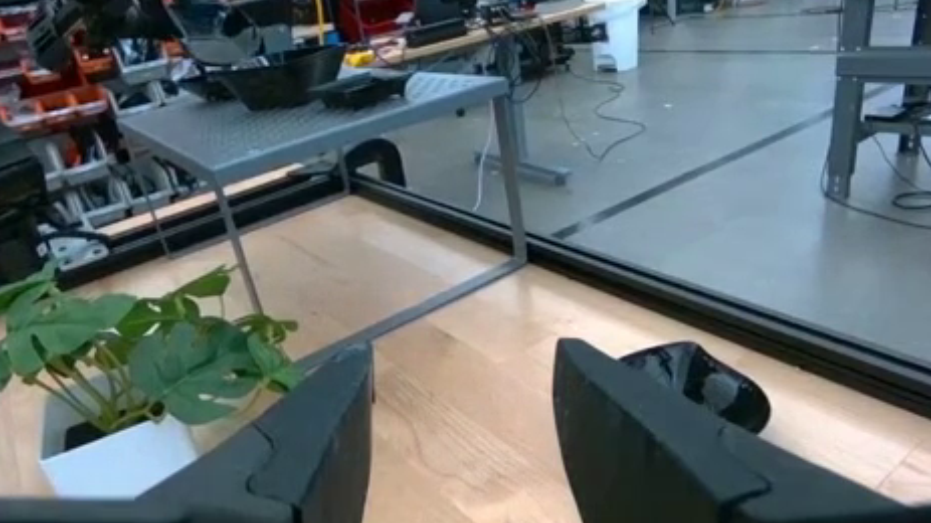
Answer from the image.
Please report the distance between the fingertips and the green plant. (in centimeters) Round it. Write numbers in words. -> twenty-two centimetres
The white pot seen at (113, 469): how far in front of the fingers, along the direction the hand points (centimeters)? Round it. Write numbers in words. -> seventeen centimetres
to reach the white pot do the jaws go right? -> no
